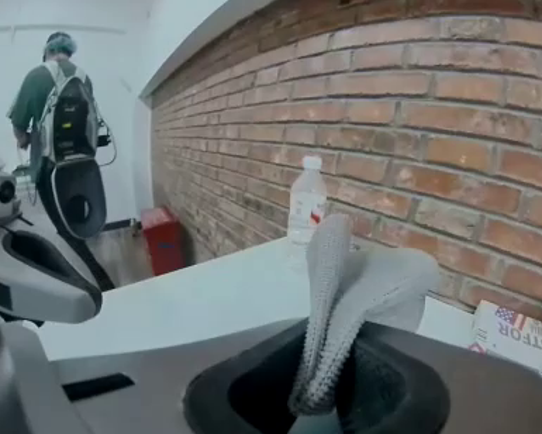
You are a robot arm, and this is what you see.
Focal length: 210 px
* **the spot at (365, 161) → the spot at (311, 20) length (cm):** 42.3
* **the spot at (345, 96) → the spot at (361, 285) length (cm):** 44.9
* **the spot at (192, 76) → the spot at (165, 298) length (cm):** 122.0
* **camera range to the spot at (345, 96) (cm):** 40.5
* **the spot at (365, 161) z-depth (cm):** 39.5
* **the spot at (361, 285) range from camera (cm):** 8.9
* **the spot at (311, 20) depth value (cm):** 43.5
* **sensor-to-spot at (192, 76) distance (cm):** 109.2
